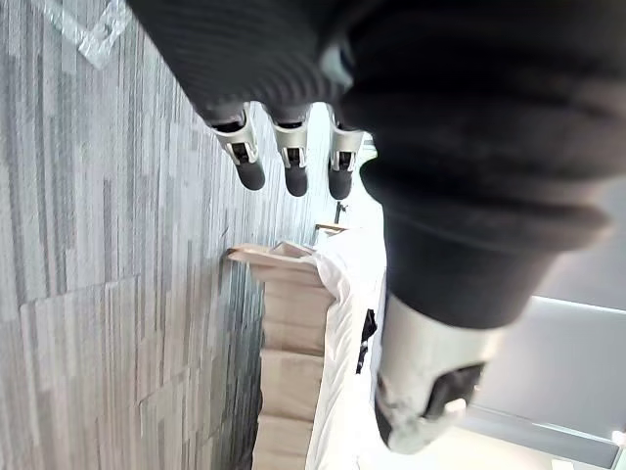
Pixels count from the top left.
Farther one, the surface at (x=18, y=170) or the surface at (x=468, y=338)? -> the surface at (x=18, y=170)
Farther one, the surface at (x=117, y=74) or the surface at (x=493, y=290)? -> the surface at (x=117, y=74)
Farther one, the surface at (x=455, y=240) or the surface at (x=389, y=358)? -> the surface at (x=389, y=358)
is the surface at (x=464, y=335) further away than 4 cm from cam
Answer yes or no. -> yes
